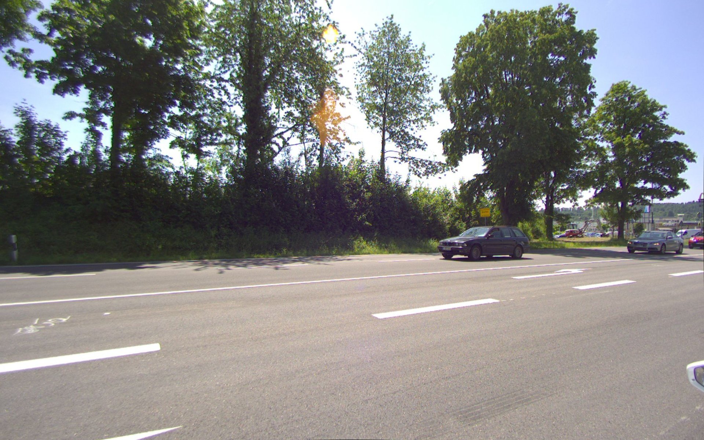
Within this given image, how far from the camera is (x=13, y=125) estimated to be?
16.0m

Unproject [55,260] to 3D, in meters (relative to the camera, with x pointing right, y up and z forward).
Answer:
(-10.18, -1.22, 12.27)

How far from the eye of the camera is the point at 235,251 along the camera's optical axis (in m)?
15.8

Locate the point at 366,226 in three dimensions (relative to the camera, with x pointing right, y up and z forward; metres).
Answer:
(0.79, -0.24, 24.64)

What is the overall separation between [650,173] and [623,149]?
587 centimetres

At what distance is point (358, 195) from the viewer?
25229 millimetres

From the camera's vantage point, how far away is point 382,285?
7.98 meters

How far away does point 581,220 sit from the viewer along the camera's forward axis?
62898 mm

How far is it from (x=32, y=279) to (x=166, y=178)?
1154 cm

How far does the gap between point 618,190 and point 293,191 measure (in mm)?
38226

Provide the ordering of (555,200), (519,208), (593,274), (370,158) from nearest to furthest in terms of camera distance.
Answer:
(593,274)
(370,158)
(519,208)
(555,200)

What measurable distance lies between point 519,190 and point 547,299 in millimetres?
23531

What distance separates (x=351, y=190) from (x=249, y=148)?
7252 millimetres

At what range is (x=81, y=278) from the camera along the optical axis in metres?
8.11

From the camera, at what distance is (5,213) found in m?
14.5

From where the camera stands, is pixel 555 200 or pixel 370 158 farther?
pixel 555 200

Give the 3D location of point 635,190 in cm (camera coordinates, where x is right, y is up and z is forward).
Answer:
(3314, 366, 4265)

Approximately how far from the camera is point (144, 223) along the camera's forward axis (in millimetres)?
16955

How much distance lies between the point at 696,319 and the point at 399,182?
22.3 metres

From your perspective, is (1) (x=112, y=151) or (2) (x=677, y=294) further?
(1) (x=112, y=151)

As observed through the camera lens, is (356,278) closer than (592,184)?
Yes

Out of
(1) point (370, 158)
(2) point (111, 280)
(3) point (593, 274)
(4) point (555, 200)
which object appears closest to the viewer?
(2) point (111, 280)

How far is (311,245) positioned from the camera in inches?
806
